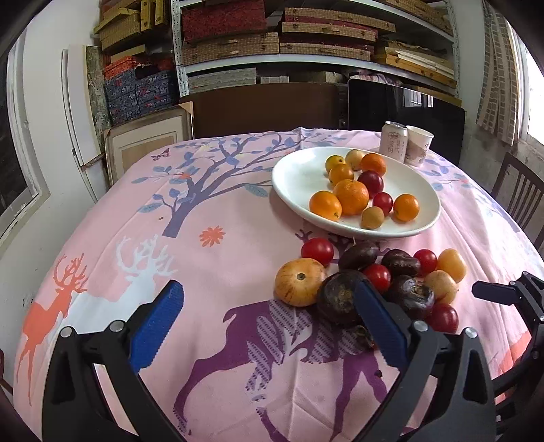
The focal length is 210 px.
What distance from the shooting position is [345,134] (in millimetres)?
542

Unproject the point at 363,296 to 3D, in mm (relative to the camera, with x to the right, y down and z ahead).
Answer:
(50, 39, 98)

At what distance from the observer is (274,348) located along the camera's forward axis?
0.470ft

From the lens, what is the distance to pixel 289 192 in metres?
0.28

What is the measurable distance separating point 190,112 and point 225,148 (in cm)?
72.3

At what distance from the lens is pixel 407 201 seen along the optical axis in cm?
22.1

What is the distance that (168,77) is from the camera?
0.93m

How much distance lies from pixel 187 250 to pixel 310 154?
268 millimetres

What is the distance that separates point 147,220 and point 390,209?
0.34 meters

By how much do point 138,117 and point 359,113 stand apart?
51.90 inches

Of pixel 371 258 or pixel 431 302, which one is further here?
pixel 371 258

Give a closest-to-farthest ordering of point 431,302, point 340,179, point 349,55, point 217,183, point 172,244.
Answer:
point 431,302 < point 172,244 < point 340,179 < point 217,183 < point 349,55

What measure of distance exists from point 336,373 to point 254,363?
0.205ft

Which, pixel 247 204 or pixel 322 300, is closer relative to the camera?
pixel 322 300

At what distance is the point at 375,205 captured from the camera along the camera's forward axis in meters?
0.24

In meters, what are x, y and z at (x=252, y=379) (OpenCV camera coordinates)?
(-0.012, 0.115, 0.122)

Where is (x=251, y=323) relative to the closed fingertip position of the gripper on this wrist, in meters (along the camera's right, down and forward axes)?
(-0.014, 0.048, 0.031)

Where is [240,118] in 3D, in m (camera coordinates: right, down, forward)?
(-0.159, -0.584, 1.049)

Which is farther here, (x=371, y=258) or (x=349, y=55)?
(x=349, y=55)

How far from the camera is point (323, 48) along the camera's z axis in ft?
2.68

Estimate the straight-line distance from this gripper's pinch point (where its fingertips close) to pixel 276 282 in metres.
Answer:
0.04

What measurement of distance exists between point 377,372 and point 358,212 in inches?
7.10

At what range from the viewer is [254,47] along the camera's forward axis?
0.81 metres

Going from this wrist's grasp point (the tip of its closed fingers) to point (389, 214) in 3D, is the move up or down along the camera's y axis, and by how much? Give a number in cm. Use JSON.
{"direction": "up", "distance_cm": 4.7}

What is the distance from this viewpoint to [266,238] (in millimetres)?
237

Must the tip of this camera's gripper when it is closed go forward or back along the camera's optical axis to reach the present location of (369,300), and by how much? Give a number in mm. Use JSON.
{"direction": "back", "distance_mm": 39}

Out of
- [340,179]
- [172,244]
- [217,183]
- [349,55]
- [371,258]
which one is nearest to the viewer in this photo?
[371,258]
